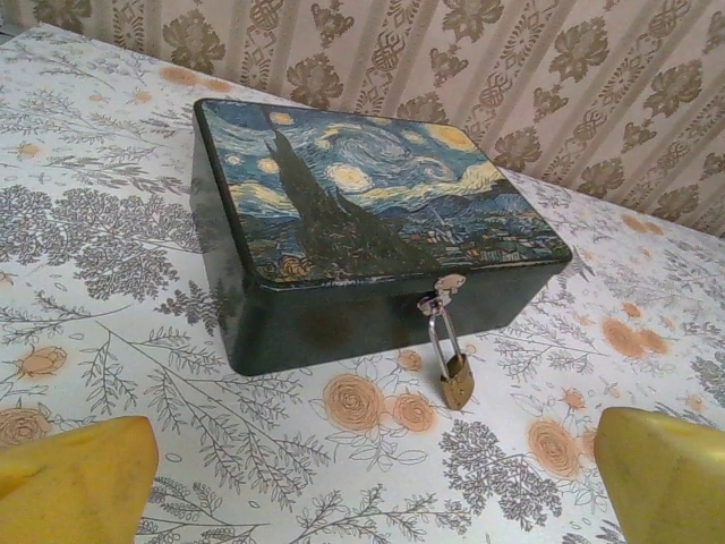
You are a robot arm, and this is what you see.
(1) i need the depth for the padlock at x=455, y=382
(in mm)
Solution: 290 mm
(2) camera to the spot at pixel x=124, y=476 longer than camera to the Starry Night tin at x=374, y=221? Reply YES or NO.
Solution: NO
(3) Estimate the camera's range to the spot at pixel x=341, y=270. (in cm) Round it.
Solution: 23 cm
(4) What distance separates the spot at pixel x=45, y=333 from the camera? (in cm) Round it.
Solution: 25 cm
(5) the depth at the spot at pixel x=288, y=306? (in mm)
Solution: 224 mm
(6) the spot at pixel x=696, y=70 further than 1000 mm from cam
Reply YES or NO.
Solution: NO
